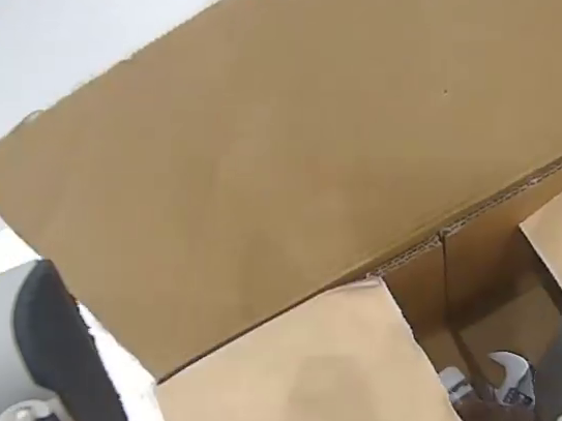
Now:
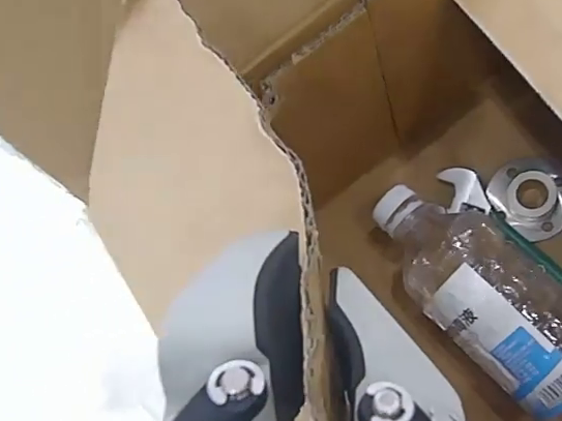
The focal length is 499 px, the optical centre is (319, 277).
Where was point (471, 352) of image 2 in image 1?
out of view
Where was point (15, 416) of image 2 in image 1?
out of view
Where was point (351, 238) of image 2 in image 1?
hidden
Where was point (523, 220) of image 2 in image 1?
out of view
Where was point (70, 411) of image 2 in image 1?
out of view
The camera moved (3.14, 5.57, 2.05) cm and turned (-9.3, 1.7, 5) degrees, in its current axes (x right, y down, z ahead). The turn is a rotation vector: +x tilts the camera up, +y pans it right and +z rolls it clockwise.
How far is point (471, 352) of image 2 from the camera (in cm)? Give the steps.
In image 1: out of view, so can't triangulate
Depth ≈ 27.7 cm
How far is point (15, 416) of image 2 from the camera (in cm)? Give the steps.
In image 1: out of view, so can't triangulate
Depth ≈ 40.8 cm
